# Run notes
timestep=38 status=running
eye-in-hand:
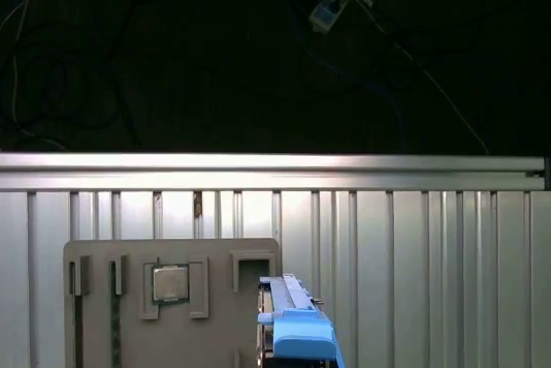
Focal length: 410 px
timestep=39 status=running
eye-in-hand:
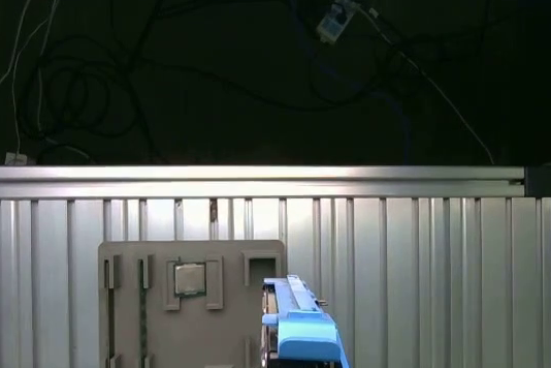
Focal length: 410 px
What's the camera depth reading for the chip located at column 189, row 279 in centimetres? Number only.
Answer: 45.2
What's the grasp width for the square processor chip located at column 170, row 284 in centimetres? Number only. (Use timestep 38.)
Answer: 3.3
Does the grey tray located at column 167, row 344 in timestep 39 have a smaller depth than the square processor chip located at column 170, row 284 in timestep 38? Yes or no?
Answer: No
